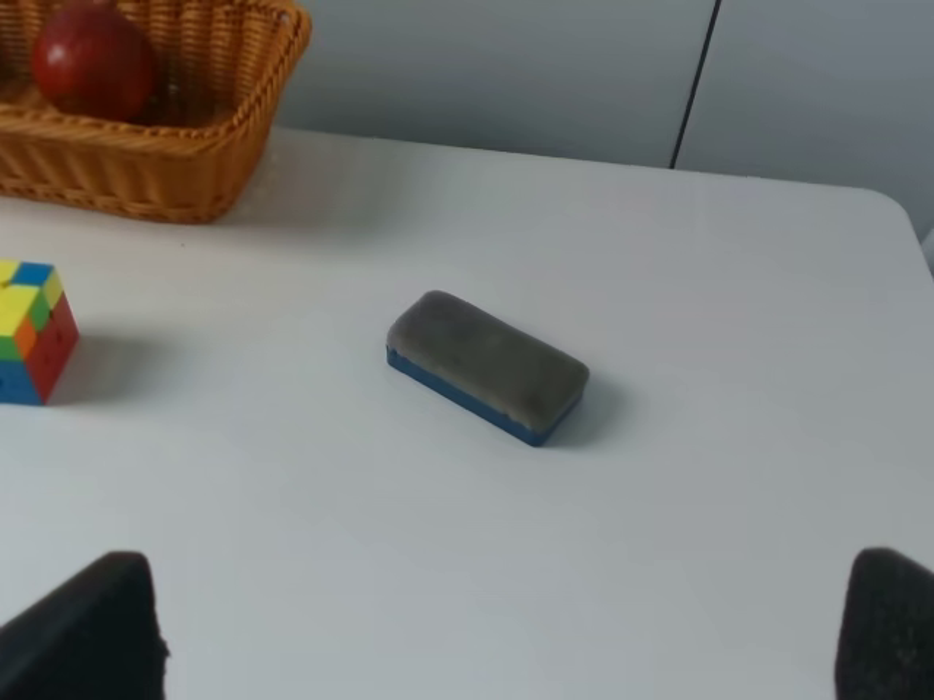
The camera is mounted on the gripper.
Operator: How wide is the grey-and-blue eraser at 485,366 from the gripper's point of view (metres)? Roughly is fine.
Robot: Approx. 0.05 metres.
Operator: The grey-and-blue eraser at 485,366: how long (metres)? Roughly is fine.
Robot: Approx. 0.11 metres.
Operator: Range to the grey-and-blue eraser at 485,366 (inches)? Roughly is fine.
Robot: Approx. 19 inches.
